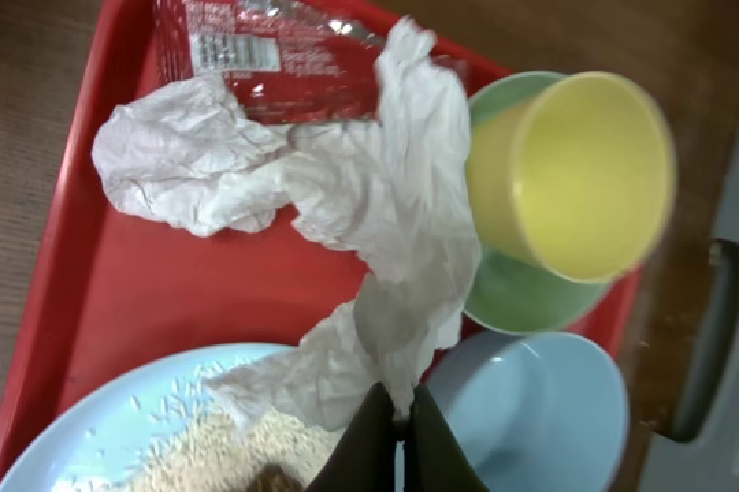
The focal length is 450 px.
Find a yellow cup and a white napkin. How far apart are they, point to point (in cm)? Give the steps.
Yellow cup: at (571, 166), depth ≈ 18.3 cm
White napkin: at (200, 168), depth ≈ 16.9 cm
Offset in the image plane ≈ 14.7 cm
Depth offset = 18.3 - 16.9 = 1.4 cm
Straight-line distance = sqrt(offset in the image plane^2 + depth offset^2) = sqrt(14.7^2 + 1.4^2) = 14.8 cm
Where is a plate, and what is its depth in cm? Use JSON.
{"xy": [84, 453], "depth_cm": 18.1}
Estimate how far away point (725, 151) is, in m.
0.32
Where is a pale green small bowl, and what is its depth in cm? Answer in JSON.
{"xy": [526, 301], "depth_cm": 21.7}
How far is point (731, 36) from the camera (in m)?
0.31
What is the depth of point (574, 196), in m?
0.18
